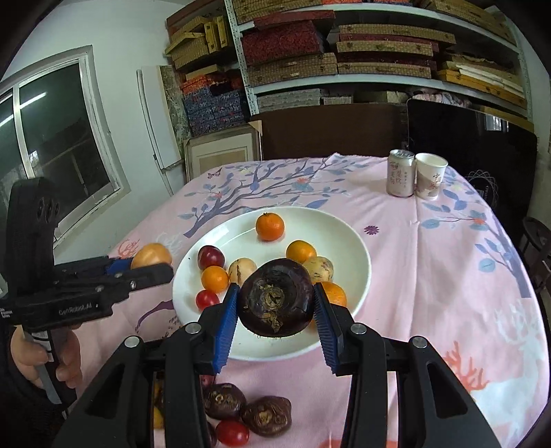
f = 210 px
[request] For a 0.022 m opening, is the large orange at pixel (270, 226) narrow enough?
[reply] No.
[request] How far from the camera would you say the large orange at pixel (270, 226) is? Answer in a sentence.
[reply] The camera is 0.320 m from the large orange at pixel (270, 226).
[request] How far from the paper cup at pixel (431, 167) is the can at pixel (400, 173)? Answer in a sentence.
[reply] The distance is about 0.068 m.
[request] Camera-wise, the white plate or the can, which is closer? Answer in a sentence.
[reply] The white plate is in front.
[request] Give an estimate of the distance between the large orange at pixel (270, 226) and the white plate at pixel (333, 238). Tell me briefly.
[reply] Around 0.095 m.
